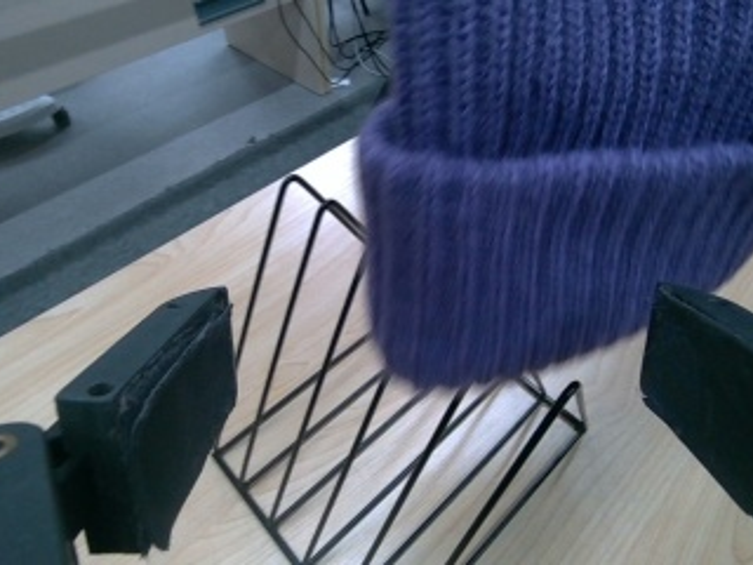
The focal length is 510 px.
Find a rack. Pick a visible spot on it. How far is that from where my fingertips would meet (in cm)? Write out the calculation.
Where the fingertips would meet: pixel (429, 316), depth ≈ 11.4 cm
Rack: pixel (384, 472), depth ≈ 32.6 cm
Forward = object depth − fingertip depth = 32.6 − 11.4 = 21.2 cm
Right of the fingertips ≈ -1.1 cm
Down from the fingertips ≈ 11.3 cm
Straight-line distance = √(forward² + right² + down²) = √(21.2² + (-1.1)² + 11.3²) = 24.0 cm
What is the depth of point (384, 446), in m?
0.336
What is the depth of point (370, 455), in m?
0.332
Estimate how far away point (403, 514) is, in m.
0.309
